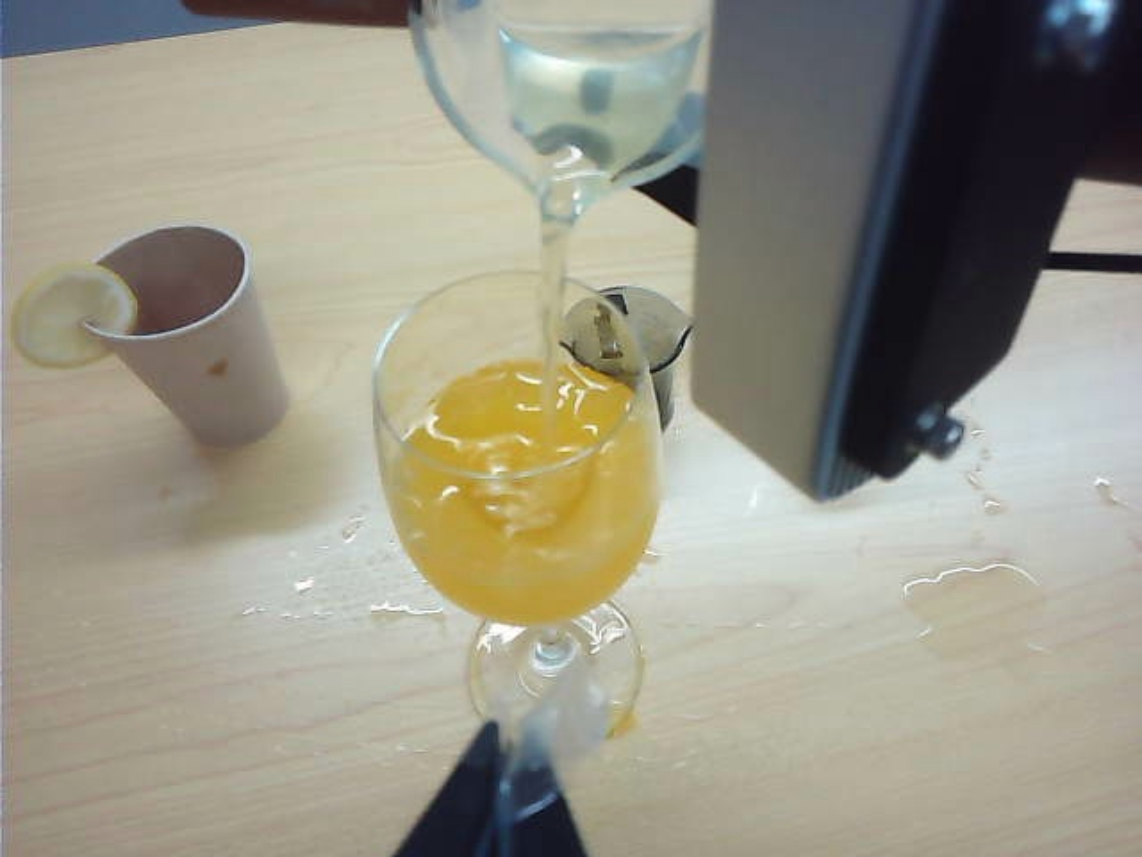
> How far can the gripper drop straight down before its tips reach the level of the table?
~9.7 inches
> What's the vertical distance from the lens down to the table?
~13.6 inches
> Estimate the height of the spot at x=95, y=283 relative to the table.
~4.1 inches
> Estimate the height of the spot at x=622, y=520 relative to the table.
~6.2 inches
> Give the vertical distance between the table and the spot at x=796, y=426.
~10.2 inches
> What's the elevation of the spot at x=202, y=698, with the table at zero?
~0.0 inches
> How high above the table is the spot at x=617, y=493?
~6.4 inches
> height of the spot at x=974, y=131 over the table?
~11.8 inches
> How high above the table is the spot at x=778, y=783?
~0.0 inches
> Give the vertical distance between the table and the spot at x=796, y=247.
~11.1 inches
